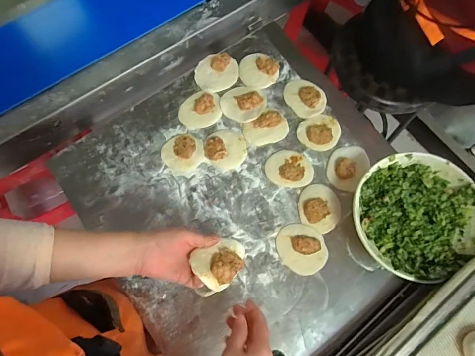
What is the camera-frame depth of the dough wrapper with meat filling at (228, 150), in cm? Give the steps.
Opposite edges: (204, 150), (247, 150)
Physical size parallel to the image plane ≈ 8.9 cm
Apparent size = 247 - 204 = 43 px
Focal length ≈ 330 px
Distance = focal length · physical size / apparent size = 330 · 8.9 / 43 = 68.3 cm
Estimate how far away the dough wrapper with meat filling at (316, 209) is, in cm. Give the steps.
Opposite edges: (321, 184), (321, 233)
Physical size parallel to the image plane ≈ 9.7 cm
Apparent size = 233 - 184 = 49 px
Distance = focal length · physical size / apparent size = 330 · 9.7 / 49 = 65.3 cm
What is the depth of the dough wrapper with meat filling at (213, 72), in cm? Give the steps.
Opposite edges: (194, 72), (238, 72)
Physical size parallel to the image plane ≈ 9.8 cm
Apparent size = 238 - 194 = 44 px
Distance = focal length · physical size / apparent size = 330 · 9.8 / 44 = 73.5 cm
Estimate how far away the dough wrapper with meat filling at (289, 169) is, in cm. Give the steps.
Opposite edges: (264, 168), (313, 168)
Physical size parallel to the image plane ≈ 10.1 cm
Apparent size = 313 - 264 = 49 px
Distance = focal length · physical size / apparent size = 330 · 10.1 / 49 = 68.0 cm
